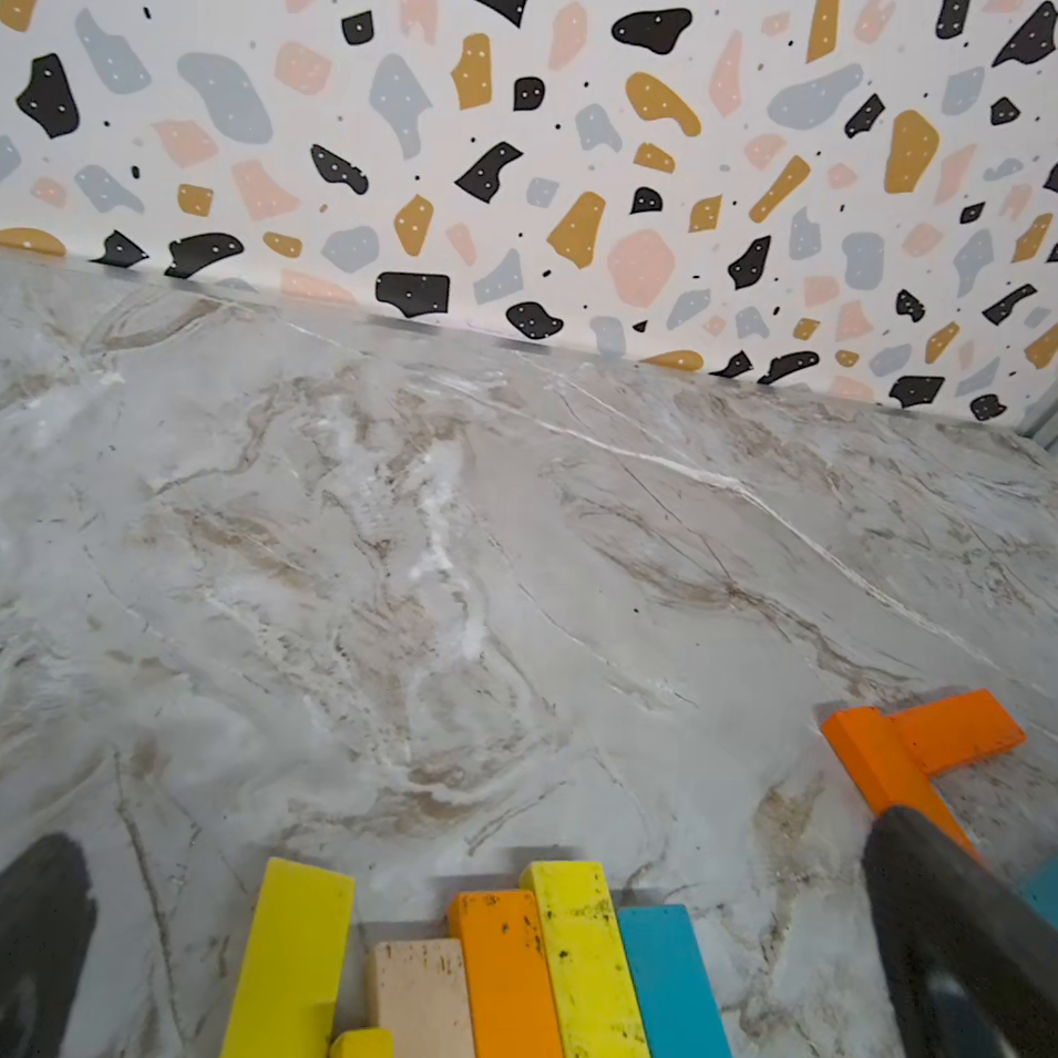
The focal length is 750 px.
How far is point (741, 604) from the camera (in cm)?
42.4
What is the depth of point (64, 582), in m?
0.31
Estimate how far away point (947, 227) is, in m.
0.60
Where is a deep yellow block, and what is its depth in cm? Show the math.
Location: (280, 1018)
Opposite edges: (241, 968), (338, 991)
Size in pixels = √((338 - 241)² + (991 - 968)²) = 100 px
Real size ≈ 2.9 cm
Distance = focal length · real size / size in pixels = 750 · 2.9 / 100 = 21.8 cm
